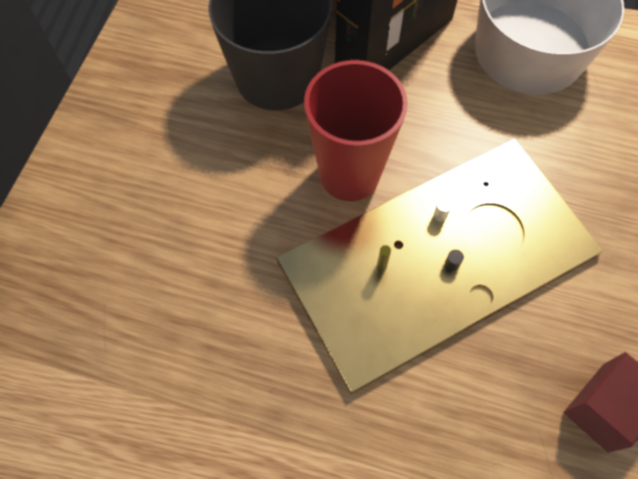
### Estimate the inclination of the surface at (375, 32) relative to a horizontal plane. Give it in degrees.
Roughly 90 degrees.

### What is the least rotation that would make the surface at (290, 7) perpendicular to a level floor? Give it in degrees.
Roughly 7 degrees.

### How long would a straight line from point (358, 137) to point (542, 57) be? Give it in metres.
Roughly 0.154m.

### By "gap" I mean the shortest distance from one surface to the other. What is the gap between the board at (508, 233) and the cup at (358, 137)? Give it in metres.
Roughly 0.014m.

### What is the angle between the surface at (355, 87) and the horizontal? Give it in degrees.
Roughly 84 degrees.

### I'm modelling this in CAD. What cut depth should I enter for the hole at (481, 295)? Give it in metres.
Roughly 0.003m.

